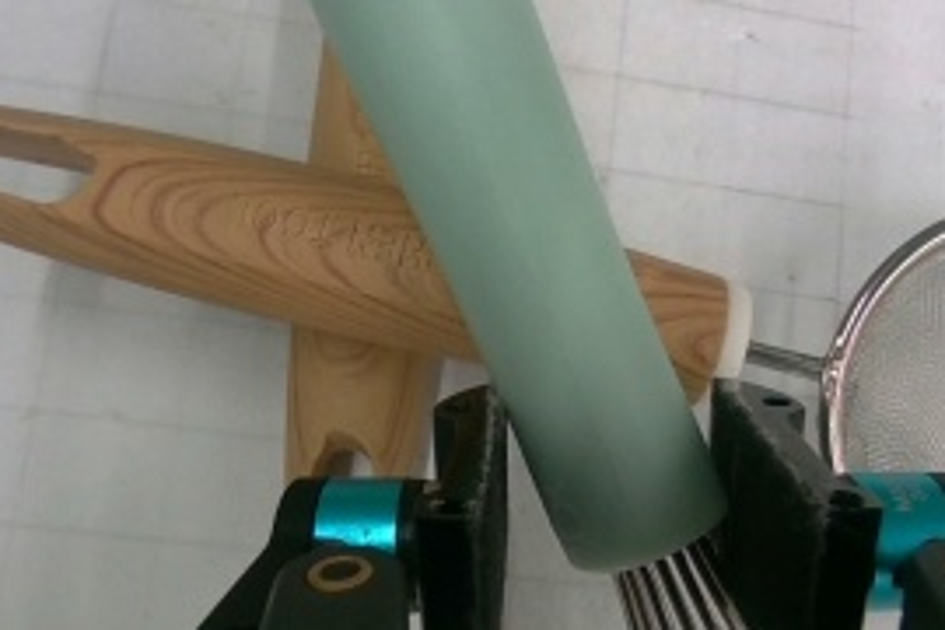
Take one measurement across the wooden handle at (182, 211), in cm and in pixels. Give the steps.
Actual span ≈ 2.1 cm
Opposite edges: (165, 288), (198, 141)
Apparent span = √((198 - 165)² + (288 - 141)²) = 151 px
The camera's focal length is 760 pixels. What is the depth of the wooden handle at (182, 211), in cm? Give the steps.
Depth = focal length × actual span / apparent span = 760 × 2.1 / 151 = 10.6 cm
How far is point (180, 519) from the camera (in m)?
0.130
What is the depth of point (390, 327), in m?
0.107
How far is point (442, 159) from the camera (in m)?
0.079
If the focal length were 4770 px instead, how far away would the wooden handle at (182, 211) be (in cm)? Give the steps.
Depth = focal length × actual span / apparent span = 4770 × 2.1 / 151 = 66.3 cm
